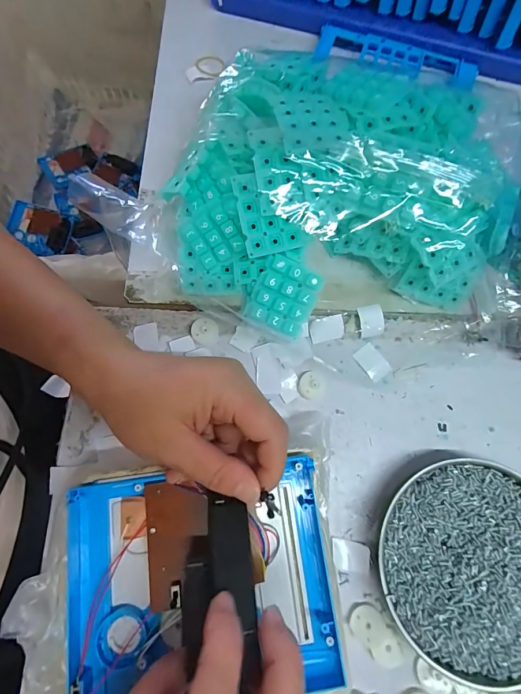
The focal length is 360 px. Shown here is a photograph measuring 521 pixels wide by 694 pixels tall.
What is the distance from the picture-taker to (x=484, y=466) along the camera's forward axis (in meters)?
0.274

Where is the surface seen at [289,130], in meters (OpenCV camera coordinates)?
(0.020, -0.153, 0.251)

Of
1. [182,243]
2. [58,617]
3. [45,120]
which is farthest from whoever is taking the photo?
[45,120]

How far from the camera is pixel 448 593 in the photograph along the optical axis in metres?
0.251

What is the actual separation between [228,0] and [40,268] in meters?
0.367

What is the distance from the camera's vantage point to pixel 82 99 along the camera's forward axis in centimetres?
114.6

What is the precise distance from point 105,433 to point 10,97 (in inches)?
47.23

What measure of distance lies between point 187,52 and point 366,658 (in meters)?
0.561

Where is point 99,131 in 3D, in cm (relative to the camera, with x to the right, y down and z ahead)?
(-49.2, -65.9, 107.5)

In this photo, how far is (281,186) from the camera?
26.4 cm

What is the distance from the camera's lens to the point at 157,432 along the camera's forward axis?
200 millimetres

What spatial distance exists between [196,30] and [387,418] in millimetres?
432

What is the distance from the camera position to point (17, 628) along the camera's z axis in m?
0.231

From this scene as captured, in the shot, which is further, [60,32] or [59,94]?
[59,94]

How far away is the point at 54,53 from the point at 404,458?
1349mm

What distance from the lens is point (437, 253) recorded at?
10.61 inches

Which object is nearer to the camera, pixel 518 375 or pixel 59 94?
pixel 518 375

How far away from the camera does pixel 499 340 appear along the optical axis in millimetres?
311

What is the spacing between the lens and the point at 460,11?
1.129 ft

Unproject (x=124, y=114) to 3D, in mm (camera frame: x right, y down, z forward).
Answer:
(-431, -736, 1112)

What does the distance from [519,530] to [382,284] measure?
202 mm

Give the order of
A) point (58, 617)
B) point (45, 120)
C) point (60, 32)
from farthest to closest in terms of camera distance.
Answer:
point (45, 120), point (60, 32), point (58, 617)
